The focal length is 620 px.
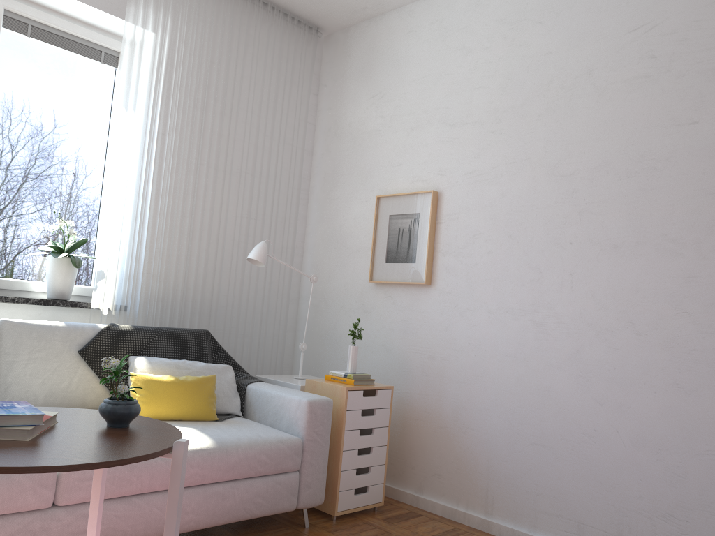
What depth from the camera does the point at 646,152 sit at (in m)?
2.68

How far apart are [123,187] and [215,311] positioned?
2.85ft

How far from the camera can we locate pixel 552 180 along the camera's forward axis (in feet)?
9.77

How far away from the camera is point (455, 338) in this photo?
3.27 m

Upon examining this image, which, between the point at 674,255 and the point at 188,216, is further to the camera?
the point at 188,216

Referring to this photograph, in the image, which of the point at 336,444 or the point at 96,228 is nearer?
the point at 336,444

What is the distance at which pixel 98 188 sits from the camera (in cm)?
347

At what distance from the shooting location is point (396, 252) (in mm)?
3566

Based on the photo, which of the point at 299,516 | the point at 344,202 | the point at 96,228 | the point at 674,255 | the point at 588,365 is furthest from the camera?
the point at 344,202

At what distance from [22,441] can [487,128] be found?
2.69 metres

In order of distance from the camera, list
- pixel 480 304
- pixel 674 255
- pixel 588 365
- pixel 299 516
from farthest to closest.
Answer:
pixel 480 304 > pixel 299 516 > pixel 588 365 > pixel 674 255

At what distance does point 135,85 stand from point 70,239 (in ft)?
2.92

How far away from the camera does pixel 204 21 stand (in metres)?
3.54

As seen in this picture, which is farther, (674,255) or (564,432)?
(564,432)

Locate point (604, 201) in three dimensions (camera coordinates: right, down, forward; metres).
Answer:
(1.11, -0.35, 2.79)

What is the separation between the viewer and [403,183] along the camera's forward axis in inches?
144

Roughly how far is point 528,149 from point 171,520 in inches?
96.9

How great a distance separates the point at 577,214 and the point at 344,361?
5.48 ft

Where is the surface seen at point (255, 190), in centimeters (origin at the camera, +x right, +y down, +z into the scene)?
(-63, -55, 384)

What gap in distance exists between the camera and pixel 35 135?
10.6ft

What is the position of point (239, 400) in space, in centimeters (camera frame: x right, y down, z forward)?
(-58, 60, 304)

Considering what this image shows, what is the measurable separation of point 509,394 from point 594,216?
3.07 feet

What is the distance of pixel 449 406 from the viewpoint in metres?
3.25
